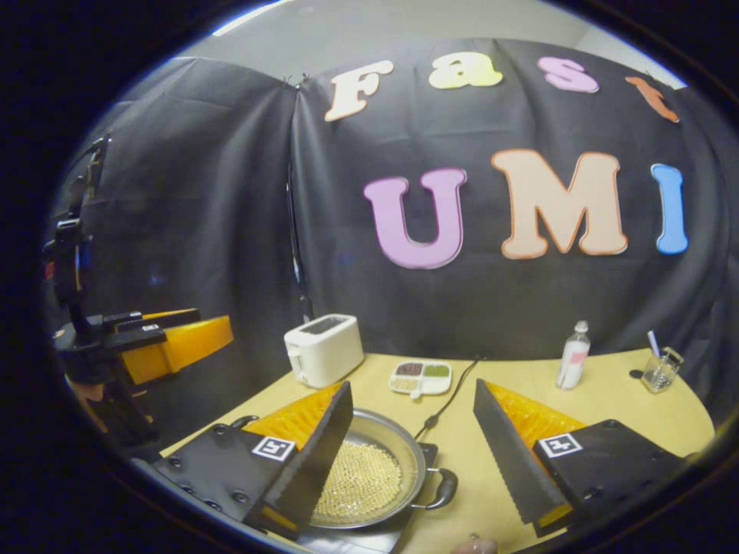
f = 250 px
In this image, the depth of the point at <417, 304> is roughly 709 mm.
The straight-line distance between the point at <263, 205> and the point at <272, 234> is 106 mm.
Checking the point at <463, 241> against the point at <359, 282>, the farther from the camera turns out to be the point at <359, 282>.
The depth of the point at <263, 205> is 698 mm.
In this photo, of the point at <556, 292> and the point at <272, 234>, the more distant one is the point at <272, 234>.
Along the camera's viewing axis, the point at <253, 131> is 579 mm out.
